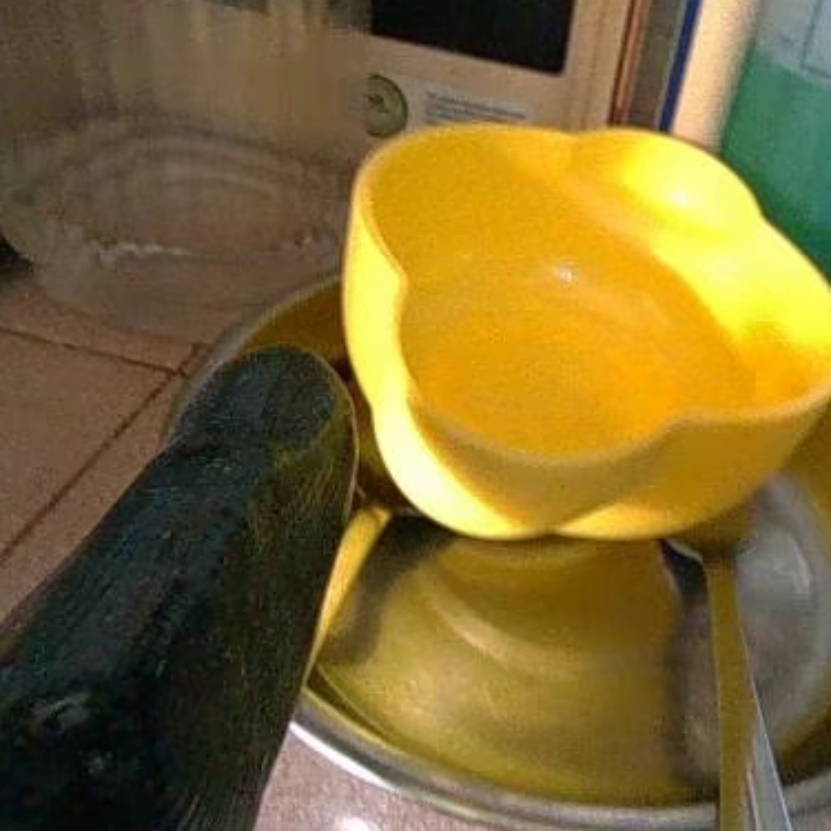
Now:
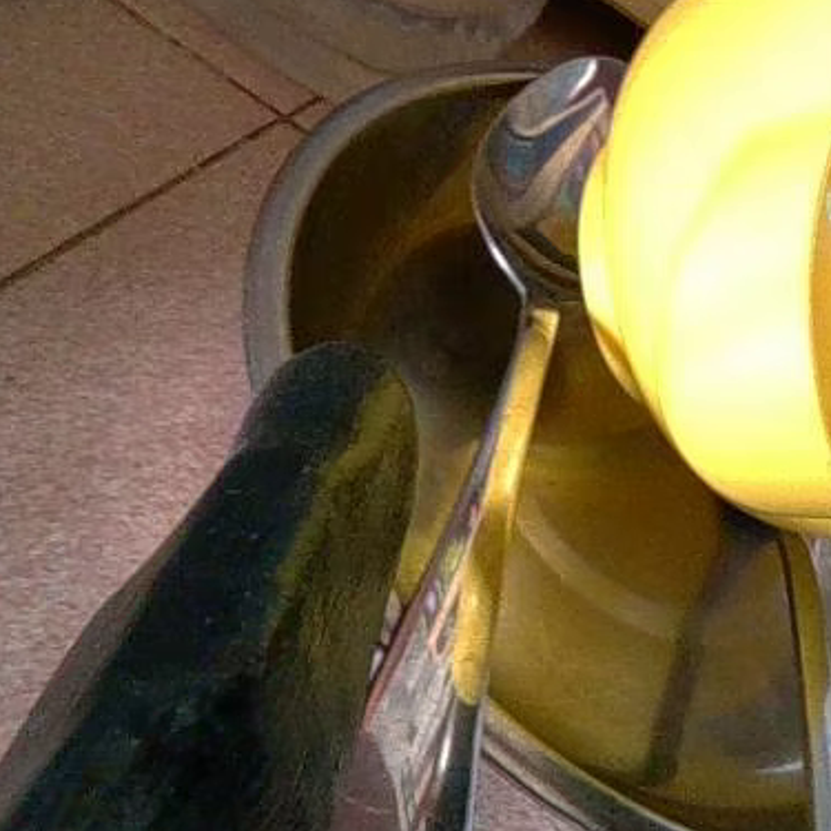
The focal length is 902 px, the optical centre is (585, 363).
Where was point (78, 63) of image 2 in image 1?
out of view
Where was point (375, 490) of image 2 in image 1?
on the gripper
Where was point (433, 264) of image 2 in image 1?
hidden
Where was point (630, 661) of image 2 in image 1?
[571, 705]
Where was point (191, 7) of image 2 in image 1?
[75, 313]
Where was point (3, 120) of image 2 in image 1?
out of view
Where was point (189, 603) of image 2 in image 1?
on the gripper
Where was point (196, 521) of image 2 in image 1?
on the gripper
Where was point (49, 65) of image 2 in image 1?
out of view
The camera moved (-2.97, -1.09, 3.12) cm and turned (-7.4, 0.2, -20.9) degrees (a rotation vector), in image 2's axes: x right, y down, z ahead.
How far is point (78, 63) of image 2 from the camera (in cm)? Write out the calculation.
In image 1: out of view, so can't triangulate
Estimated depth ≈ 18.6 cm
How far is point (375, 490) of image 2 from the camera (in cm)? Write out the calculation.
In image 1: it moves with the camera, so can't triangulate
Estimated depth ≈ 8.3 cm
